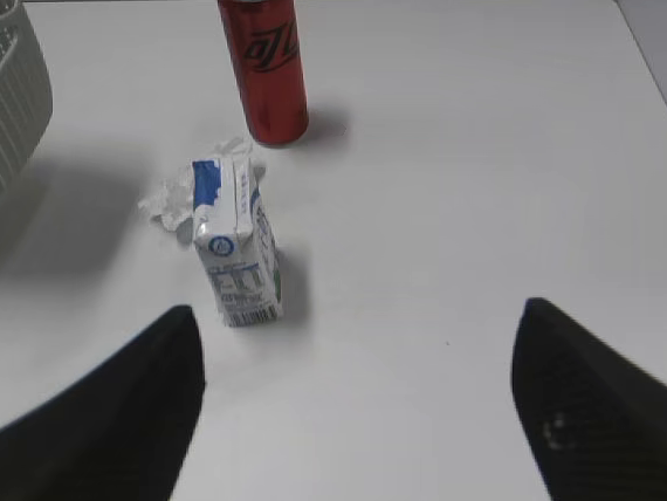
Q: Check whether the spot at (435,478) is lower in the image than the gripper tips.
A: Yes.
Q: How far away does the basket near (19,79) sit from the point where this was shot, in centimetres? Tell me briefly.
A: Depth: 36.9 centimeters.
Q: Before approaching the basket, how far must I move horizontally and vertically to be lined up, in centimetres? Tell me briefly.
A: Just 21.2 centimeters left and 0.8 centimeters up.
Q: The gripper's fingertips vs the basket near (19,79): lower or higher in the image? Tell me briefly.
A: The gripper's fingertips are lower in the image.
